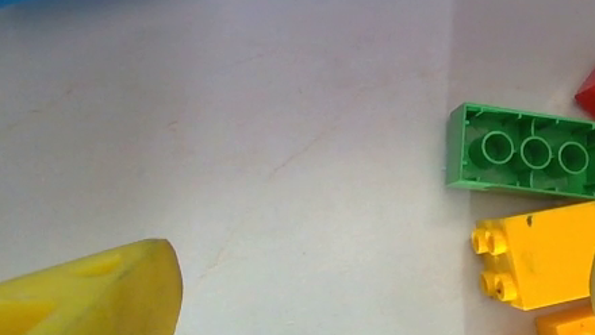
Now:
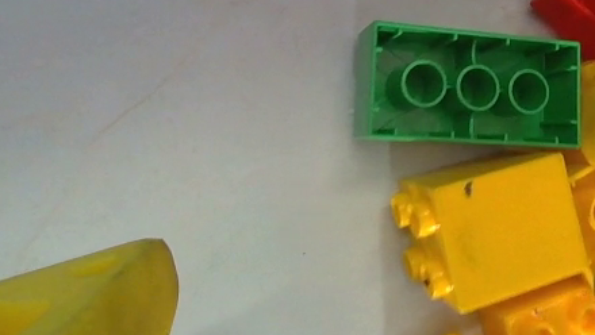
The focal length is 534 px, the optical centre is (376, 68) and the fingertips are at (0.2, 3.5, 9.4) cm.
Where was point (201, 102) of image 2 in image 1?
[341, 154]
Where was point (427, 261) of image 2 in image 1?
[499, 274]
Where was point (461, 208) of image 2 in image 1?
[525, 234]
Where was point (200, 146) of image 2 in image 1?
[338, 185]
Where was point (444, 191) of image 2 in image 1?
[512, 220]
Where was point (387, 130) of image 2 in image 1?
[472, 178]
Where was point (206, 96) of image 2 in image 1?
[344, 150]
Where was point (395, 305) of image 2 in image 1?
[473, 317]
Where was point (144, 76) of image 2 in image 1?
[304, 134]
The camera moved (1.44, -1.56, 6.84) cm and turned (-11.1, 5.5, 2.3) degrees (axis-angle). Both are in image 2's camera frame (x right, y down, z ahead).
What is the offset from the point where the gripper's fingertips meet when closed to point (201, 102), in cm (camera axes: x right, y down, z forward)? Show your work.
Same point in image 1: (341, 154)
Lens distortion: small
With the camera's turn undone = (341, 154) rotated by (11.1, -5.5, -2.3) degrees = (291, 52)
Parallax in x = 291 - 201 = 90 px
Pixels from centre = 291 - 376 = -85 px
Depth = (focal length * move right - pixels from centre * move ahead) / parallax = (534 * 1.44 - (-85) * 6.84) / 90 = (768.96 - (-581.4)) / 90 = 1350.36 / 90 = 15.0 cm
Right of the camera = (x - centre x) * depth / focal length = (201 - 376) * 15.0 / 534 = -4.9 cm
Down from the camera = (y - centre y) * depth / focal length = (102 - 68) * 15.0 / 534 = 1.0 cm
Offset = (right, down, depth) - fingertips = (-4.9, 1.0, 15.0) - (0.2, 3.5, 9.4) = (-5.1, -2.5, 5.6) cm
Between the fingers? no
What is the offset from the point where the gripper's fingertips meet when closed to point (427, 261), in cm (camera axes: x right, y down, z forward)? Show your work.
Same point in image 1: (499, 274)
Lens distortion: small
With the camera's turn undone = (499, 274) rotated by (11.1, -5.5, -2.3) degrees = (447, 156)
Parallax in y = 156 - 261 = -105 px
Pixels from centre = 156 - 68 = 88 px
Depth = (focal length * move down - pixels from centre * move ahead) / parallax = (534 * (-1.56) - 88 * 6.84) / (-105) = (-833.04 - 601.92) / (-105) = -1434.96 / (-105) = 13.7 cm
Right of the camera = (x - centre x) * depth / focal length = (427 - 376) * 13.7 / 534 = 1.3 cm
Down from the camera = (y - centre y) * depth / focal length = (261 - 68) * 13.7 / 534 = 5.0 cm
Offset = (right, down, depth) - fingertips = (1.3, 5.0, 13.7) - (0.2, 3.5, 9.4) = (1.1, 1.5, 4.3) cm
Between the fingers? no
